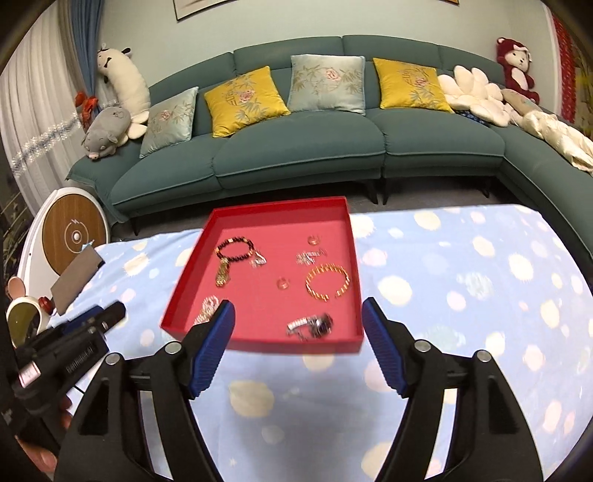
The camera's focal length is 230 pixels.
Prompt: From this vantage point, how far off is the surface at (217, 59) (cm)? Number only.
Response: 109.1

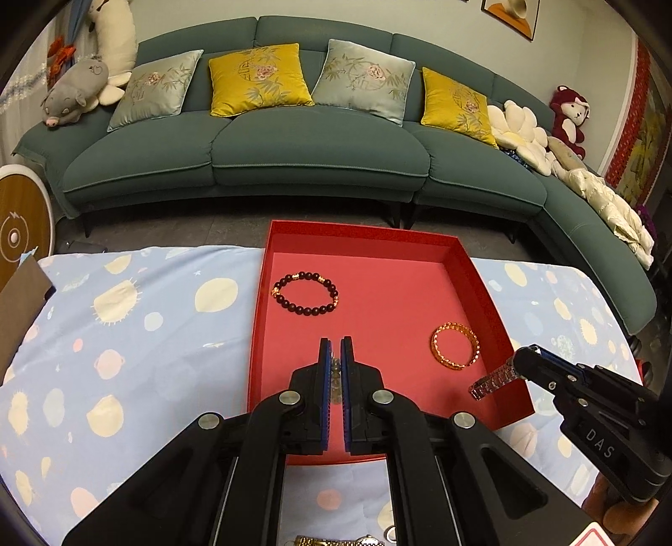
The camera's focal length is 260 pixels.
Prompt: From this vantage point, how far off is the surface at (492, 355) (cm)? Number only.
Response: 23.7

